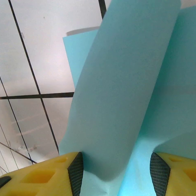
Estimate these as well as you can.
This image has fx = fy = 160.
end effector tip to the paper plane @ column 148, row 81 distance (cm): 4.9
